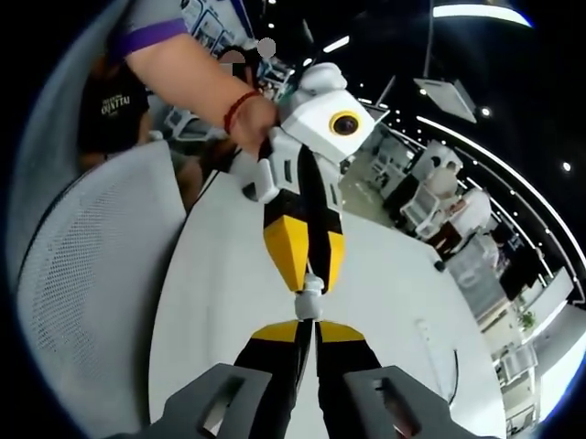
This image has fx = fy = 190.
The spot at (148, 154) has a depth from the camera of 0.21 m.
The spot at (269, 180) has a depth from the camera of 0.13 m.
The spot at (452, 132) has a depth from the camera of 3.03 m.
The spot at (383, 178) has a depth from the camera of 4.23 m.
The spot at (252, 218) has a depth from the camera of 0.43 m.
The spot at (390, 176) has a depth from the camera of 4.09 m.
